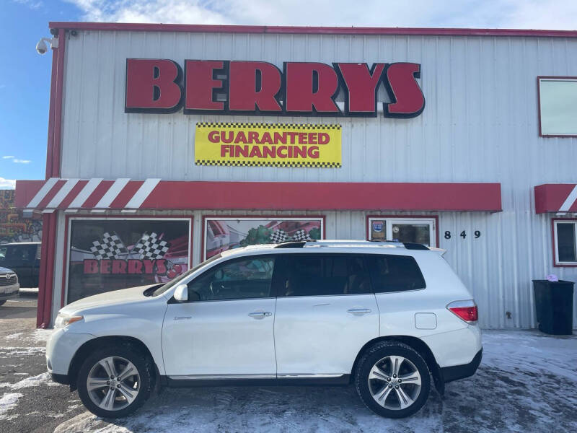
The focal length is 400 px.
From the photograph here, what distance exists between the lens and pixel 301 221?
8883mm

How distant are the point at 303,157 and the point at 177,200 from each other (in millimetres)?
2886

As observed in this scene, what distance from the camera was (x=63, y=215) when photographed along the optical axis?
28.7 feet

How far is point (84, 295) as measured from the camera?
872cm

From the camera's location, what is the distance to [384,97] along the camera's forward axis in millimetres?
9242

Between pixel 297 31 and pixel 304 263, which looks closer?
pixel 304 263

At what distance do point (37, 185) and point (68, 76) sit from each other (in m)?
2.66

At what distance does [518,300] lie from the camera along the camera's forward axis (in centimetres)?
869

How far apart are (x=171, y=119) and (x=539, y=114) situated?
8.37 m

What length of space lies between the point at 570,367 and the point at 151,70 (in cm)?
962

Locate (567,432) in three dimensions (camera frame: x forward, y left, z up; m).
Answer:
(4.00, -2.77, -2.14)

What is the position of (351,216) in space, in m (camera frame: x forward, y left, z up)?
(8.87, -1.39, -0.01)

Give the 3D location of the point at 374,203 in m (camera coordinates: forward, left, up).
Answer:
(8.30, -1.78, 0.28)

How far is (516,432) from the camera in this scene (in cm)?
398

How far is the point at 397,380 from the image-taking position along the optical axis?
4246mm

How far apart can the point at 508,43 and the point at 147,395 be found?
404 inches

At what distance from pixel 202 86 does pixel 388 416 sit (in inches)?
295

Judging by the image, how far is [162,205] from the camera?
26.9 feet

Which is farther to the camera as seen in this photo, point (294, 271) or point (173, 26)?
point (173, 26)

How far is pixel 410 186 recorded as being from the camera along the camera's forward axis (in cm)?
838
